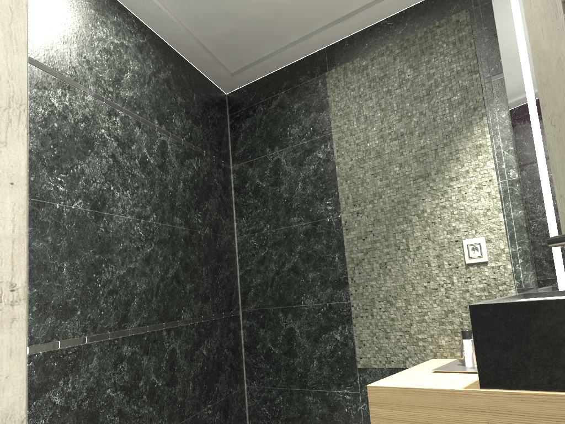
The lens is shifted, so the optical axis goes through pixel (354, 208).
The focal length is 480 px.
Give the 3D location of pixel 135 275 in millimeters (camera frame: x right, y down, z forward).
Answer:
(-1103, 338, 2423)

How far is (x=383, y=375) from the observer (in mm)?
2858

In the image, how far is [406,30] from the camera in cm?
293

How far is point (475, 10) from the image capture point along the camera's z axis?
8.75 ft

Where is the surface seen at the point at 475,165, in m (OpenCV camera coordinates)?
(0.65, -0.23, 2.60)

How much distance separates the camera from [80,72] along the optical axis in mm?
2215

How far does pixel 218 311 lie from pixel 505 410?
2101mm

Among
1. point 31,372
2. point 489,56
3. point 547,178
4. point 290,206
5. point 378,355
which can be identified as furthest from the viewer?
point 290,206

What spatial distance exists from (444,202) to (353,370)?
3.91 ft

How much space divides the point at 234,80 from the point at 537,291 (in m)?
2.63

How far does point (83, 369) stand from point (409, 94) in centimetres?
217

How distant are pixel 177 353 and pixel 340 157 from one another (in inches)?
60.1

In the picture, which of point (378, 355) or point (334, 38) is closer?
point (378, 355)

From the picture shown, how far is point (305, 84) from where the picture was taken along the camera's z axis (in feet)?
11.1

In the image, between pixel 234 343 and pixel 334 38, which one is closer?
pixel 334 38

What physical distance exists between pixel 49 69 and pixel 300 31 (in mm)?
1555

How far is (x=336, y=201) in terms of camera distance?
3.16m

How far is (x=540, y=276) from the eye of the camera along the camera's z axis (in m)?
2.33

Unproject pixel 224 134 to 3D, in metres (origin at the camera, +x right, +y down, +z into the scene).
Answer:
(-1.02, -0.58, 3.75)

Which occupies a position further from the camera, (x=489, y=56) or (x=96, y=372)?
(x=489, y=56)

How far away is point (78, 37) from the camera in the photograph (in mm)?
2226

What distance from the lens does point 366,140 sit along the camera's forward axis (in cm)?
304

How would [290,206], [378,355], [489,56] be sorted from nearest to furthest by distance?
[489,56]
[378,355]
[290,206]
